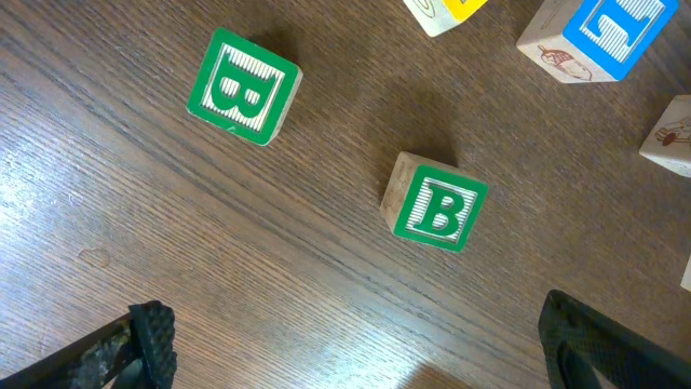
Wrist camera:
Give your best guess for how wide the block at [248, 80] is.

0.031 m

